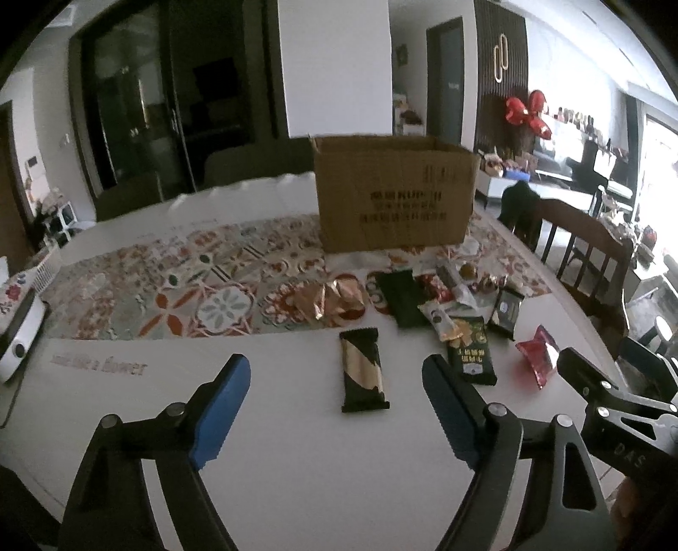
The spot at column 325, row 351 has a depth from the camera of 26 cm.
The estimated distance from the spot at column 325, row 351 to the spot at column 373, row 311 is 8 cm.
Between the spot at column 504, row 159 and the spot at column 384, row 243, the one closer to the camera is the spot at column 384, row 243.
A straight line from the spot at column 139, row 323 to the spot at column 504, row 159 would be 285 cm long.
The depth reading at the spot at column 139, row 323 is 29 cm.
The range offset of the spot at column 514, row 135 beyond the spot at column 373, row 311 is 154 cm.
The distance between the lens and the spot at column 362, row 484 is 16 cm.
